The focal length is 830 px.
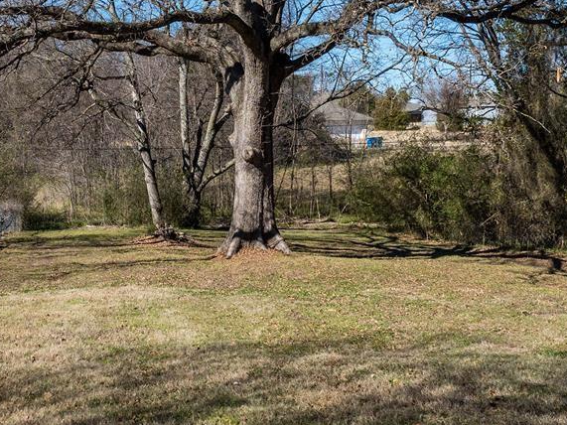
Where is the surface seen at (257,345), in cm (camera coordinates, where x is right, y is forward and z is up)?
(-26, 843, -134)

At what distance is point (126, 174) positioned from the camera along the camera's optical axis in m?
22.6

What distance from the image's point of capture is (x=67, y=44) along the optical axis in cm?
1785

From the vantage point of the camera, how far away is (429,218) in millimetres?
20597

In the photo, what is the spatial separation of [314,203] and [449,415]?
62.7 feet

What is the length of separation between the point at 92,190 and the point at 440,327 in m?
15.6

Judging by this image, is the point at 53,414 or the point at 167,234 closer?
the point at 53,414

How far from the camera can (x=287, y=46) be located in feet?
47.5

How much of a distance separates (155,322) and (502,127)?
10.8 meters

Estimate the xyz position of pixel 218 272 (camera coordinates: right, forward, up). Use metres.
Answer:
(-1.05, 13.42, -0.97)

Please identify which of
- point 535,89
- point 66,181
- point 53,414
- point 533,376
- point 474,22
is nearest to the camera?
point 53,414

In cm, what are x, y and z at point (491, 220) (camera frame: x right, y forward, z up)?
(473, 1921, -19)

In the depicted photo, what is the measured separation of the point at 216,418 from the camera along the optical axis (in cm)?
565

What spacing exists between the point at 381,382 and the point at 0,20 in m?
8.44

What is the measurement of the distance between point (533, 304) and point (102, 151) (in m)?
14.4

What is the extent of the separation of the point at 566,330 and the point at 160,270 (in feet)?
22.8

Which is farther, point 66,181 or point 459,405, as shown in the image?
point 66,181

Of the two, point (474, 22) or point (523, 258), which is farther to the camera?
point (523, 258)

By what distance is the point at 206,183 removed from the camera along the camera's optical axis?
22416 millimetres

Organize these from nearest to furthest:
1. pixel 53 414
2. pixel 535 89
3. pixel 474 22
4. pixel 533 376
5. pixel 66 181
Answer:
pixel 53 414 → pixel 533 376 → pixel 474 22 → pixel 535 89 → pixel 66 181

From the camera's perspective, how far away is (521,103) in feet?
55.1

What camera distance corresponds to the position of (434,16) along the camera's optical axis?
1181 cm

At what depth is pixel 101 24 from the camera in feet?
39.6
